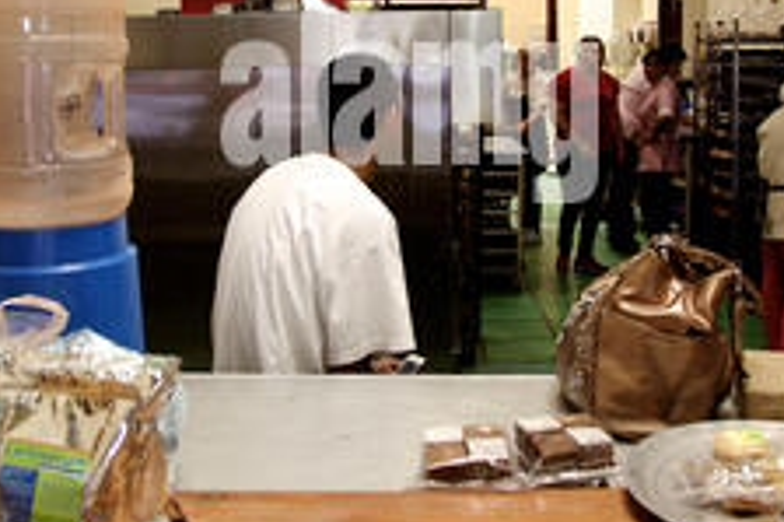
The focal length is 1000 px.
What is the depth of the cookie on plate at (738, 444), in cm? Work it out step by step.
Edge pixels: (713, 445), (770, 445)
Real size ≈ 8.5 cm
Size in pixels = 770 − 713 = 57 px
Depth = focal length × real size / size in pixels = 1000 × 8.5 / 57 = 149.1 cm
